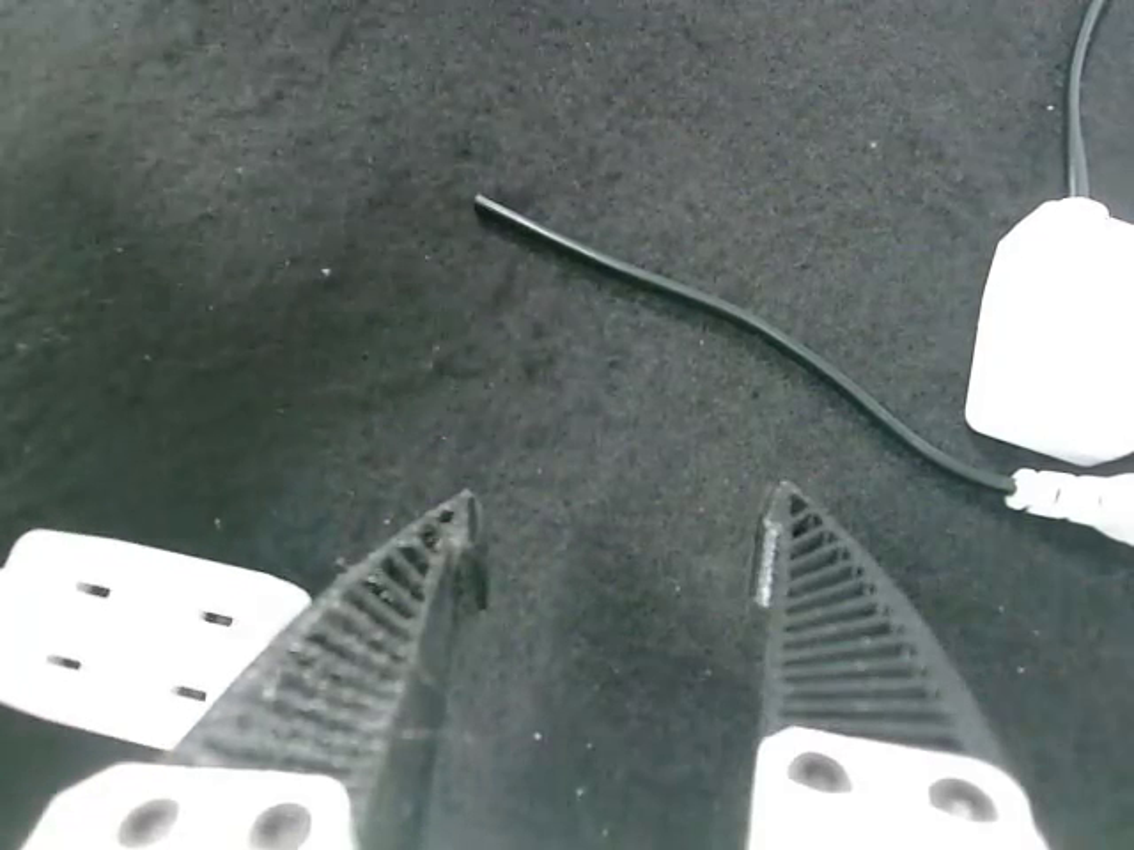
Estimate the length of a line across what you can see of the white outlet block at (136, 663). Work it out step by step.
Real size ~ 3.0 cm
Edge pixels: (119, 739), (162, 551)
Size in the image = sqrt((162 - 119)**2 + (739 - 551)**2) = 193 px
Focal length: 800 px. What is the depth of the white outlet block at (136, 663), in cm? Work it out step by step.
Distance = focal length * real size / size in the image = 800 * 3.0 / 193 = 12.4 cm
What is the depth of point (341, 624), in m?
0.097
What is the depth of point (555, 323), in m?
0.171
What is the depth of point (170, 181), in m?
0.181
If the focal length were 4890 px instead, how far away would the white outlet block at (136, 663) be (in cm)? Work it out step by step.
Distance = focal length * real size / size in the image = 4890 * 3.0 / 193 = 76.0 cm
